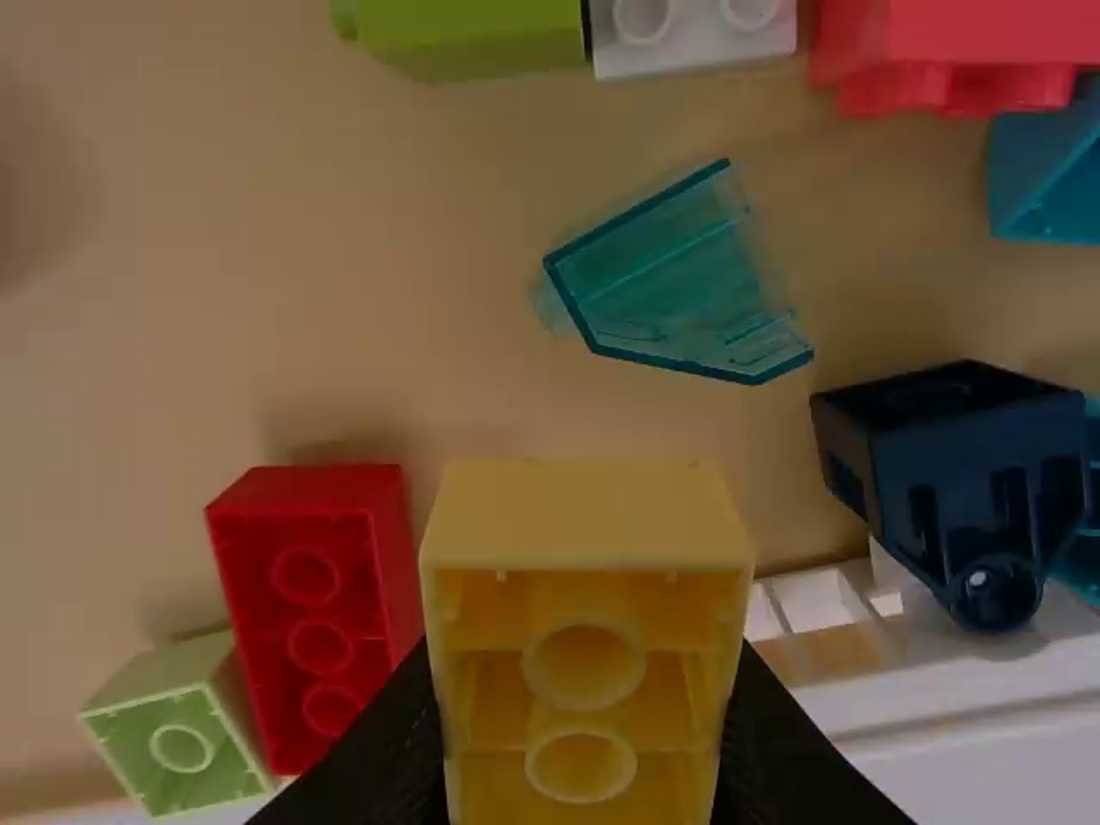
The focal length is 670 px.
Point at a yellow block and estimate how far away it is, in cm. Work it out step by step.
Location: (585, 518)
Opposite edges: (427, 641), (743, 641)
Size in pixels = 743 − 427 = 316 px
Actual size ≈ 3.2 cm
Distance = focal length × actual size ÷ size in pixels = 670 × 3.2 ÷ 316 = 6.8 cm
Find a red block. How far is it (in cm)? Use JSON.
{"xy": [318, 602], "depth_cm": 12.8}
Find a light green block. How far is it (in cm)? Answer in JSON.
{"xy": [177, 731], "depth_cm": 14.7}
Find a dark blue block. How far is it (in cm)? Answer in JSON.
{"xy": [954, 483], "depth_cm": 10.7}
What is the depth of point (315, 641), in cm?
13.5
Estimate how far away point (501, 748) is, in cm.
7.4
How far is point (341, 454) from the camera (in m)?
0.144
